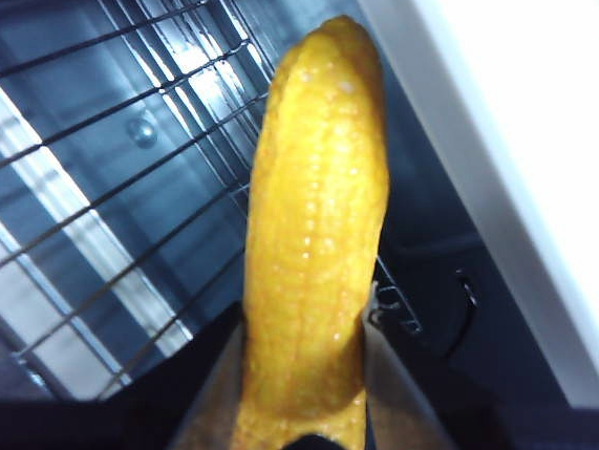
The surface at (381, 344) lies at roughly 11 centimetres from the camera.
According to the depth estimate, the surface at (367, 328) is 12 centimetres from the camera.
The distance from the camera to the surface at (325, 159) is 11 centimetres.
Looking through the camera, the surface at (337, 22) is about 12 centimetres away.
